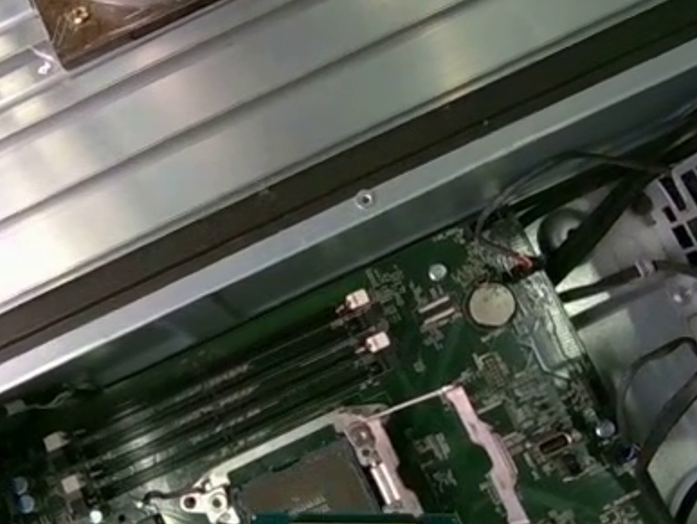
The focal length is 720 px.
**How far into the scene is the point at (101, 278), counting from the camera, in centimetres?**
17.5 centimetres

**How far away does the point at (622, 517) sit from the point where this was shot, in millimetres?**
316 millimetres

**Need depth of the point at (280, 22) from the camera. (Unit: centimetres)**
37.7 centimetres

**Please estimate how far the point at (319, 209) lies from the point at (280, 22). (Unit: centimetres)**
22.6 centimetres

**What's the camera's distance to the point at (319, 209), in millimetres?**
182 millimetres

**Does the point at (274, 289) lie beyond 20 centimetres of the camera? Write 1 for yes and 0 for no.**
1

